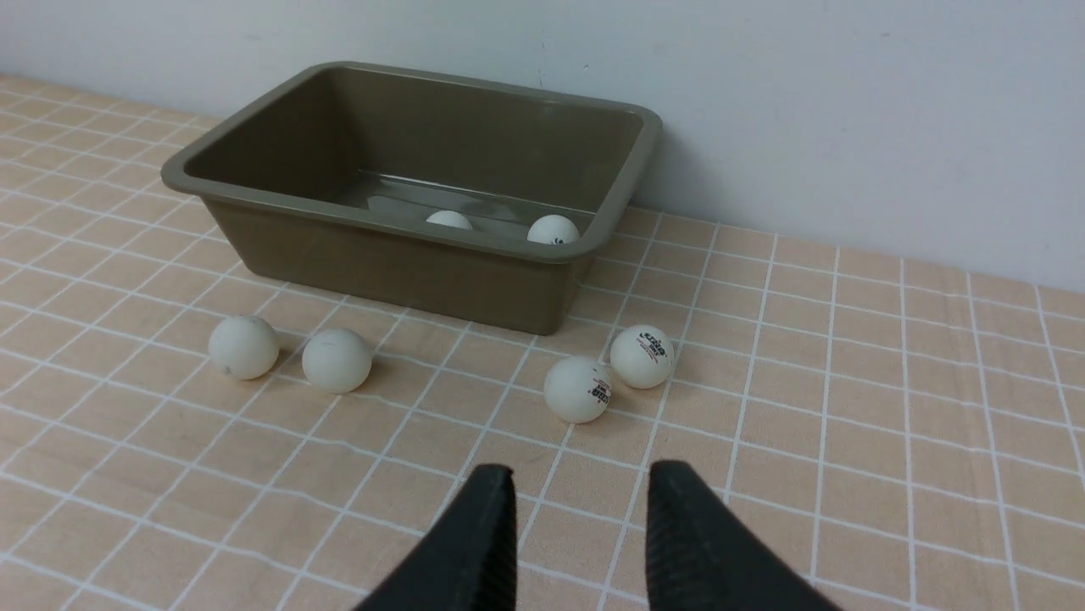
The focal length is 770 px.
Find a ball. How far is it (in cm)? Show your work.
Pixel: (578, 378)
Endpoints: (547, 376), (607, 403)
Apparent size = sqrt((607 - 547)**2 + (403 - 376)**2) = 66 px
True size ~ 3.9 cm
Depth = focal length * true size / apparent size = 770 * 3.9 / 66 = 45.5 cm
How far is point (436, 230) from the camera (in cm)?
47.0
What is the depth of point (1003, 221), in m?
0.574
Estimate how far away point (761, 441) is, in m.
0.457
